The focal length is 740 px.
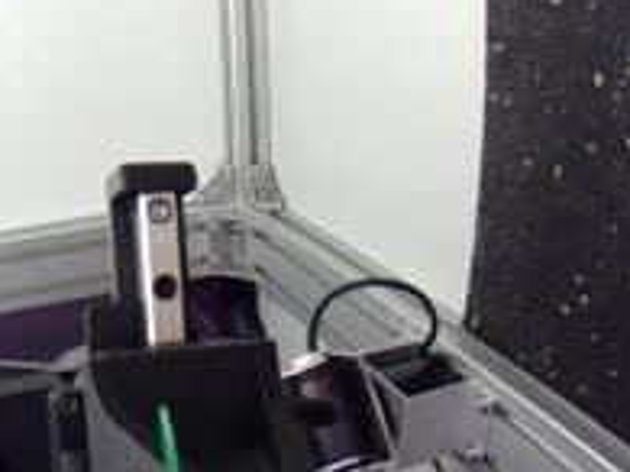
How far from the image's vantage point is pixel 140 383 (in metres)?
0.168

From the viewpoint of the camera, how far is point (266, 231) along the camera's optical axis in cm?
75.4

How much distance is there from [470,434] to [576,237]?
15.4 centimetres

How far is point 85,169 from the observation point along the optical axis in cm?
74.4

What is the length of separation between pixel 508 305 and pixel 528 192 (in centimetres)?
7.8

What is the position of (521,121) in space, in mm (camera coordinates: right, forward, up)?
(131, 444, 72)

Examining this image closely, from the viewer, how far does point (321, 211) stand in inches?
28.23

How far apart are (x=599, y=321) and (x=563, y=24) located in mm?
169

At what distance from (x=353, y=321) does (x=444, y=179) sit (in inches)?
5.97

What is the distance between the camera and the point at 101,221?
750 mm

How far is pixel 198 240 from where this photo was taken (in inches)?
30.82

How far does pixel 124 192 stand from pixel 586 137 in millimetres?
300

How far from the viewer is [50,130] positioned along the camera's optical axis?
71.4 cm

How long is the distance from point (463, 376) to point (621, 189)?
177mm

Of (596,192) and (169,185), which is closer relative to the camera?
(169,185)

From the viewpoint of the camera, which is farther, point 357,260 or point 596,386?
point 357,260

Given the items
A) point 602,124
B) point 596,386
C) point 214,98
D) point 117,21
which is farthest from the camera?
point 214,98

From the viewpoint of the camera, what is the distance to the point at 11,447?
186mm

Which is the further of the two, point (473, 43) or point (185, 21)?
point (185, 21)

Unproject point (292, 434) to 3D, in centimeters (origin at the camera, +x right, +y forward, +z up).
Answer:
(-0.5, 17.1, -4.7)

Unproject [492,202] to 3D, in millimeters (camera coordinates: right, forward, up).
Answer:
(119, 480, 24)

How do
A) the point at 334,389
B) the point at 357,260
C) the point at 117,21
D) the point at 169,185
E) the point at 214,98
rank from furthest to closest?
the point at 214,98, the point at 117,21, the point at 357,260, the point at 334,389, the point at 169,185

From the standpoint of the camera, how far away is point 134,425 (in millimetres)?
151
